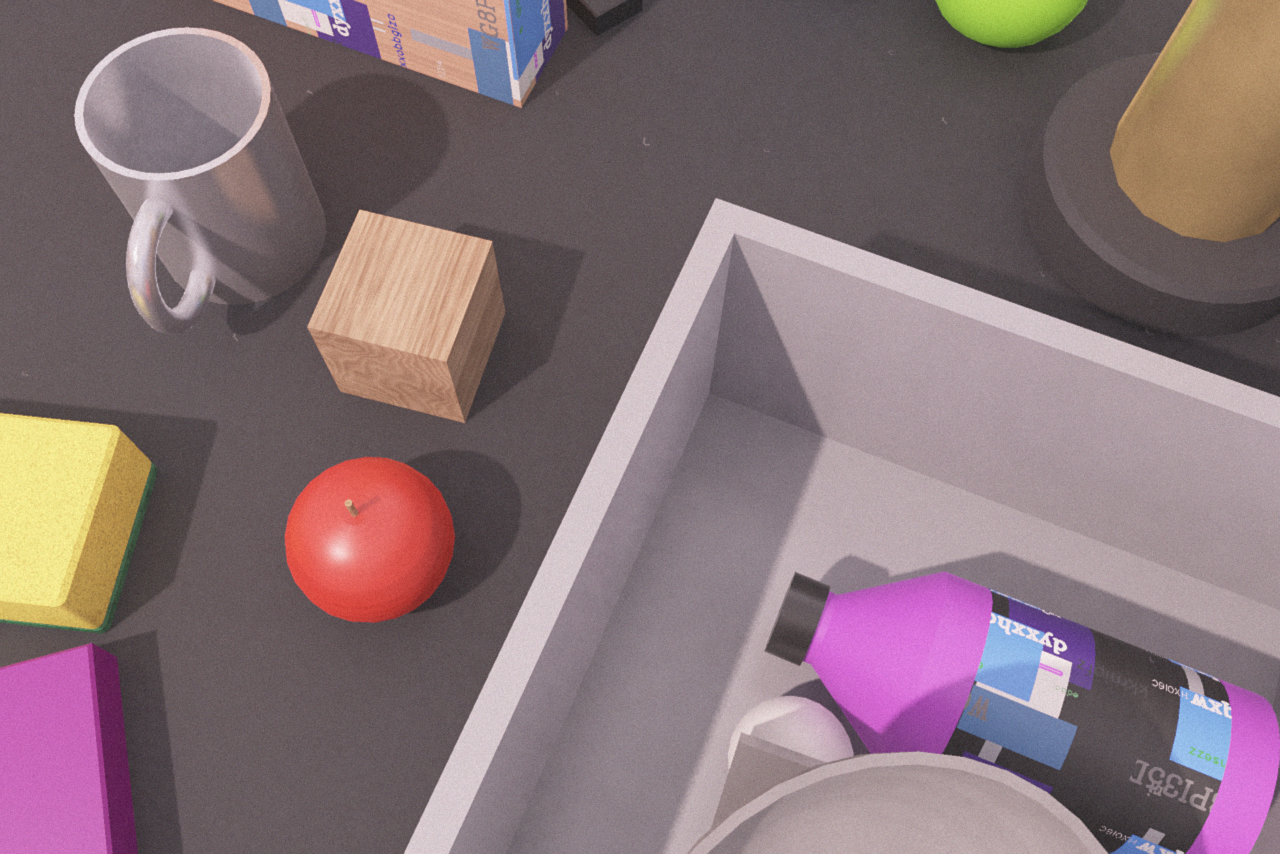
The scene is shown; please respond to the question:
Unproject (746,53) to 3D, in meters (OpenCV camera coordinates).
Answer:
(0.051, -0.180, 0.552)

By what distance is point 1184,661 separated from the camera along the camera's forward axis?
1.409 ft

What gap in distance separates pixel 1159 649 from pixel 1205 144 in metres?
0.191

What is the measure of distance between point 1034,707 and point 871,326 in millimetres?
132

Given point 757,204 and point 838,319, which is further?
point 757,204

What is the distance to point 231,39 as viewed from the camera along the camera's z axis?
1.436ft

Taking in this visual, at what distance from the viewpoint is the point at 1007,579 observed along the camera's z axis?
1.449 feet

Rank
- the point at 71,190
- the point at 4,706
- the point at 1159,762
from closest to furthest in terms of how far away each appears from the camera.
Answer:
1. the point at 1159,762
2. the point at 4,706
3. the point at 71,190

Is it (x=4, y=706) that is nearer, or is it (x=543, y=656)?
(x=543, y=656)

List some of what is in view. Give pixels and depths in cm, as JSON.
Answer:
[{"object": "mug", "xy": [216, 207], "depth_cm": 43.1}, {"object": "bottle", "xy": [1043, 708], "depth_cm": 35.4}]

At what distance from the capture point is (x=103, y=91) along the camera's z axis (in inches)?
17.16

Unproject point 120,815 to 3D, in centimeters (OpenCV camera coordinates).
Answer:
(-17.8, 13.3, 39.2)

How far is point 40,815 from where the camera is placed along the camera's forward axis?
38.1cm

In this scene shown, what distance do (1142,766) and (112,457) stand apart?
36.6 cm

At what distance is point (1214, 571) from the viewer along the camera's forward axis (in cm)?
43.2

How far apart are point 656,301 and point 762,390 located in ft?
0.233

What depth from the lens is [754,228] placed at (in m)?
0.367

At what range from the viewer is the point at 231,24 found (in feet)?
1.819
